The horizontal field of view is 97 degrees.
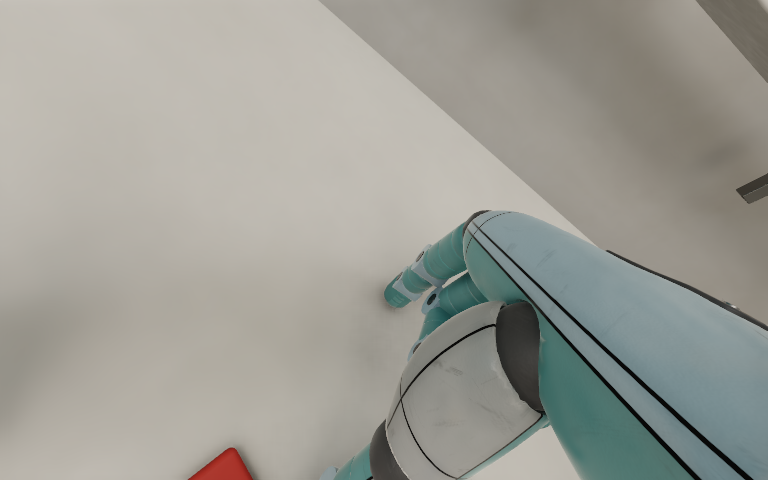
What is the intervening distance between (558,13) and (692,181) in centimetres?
72.7

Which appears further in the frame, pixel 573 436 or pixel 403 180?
pixel 403 180

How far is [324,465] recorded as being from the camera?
163 mm

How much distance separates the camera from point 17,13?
0.199 meters

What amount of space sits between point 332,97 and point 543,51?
1008 mm

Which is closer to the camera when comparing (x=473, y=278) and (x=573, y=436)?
(x=573, y=436)

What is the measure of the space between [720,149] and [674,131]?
15.0 cm

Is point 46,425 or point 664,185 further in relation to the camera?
point 664,185

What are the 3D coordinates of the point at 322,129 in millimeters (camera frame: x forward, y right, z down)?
(302, -55, -98)

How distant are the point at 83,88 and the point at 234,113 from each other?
0.084 m

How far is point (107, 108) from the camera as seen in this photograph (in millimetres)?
199

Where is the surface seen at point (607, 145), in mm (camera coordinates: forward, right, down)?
(1164, 767, -324)

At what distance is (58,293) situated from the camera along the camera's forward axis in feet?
0.467

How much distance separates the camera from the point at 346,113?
1.106 ft

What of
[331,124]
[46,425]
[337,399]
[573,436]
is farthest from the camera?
[331,124]

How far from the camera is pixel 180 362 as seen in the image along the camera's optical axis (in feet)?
0.503

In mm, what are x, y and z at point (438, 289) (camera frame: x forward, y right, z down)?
(196, 31, 29)

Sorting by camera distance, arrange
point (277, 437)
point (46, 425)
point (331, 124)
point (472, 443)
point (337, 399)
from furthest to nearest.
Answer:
point (331, 124), point (337, 399), point (277, 437), point (46, 425), point (472, 443)

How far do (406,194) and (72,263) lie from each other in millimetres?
239

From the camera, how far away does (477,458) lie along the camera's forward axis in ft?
0.283

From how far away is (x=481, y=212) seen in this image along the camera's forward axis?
14.6cm

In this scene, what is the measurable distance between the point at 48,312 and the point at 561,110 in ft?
4.359

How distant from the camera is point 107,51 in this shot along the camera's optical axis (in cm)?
22.0
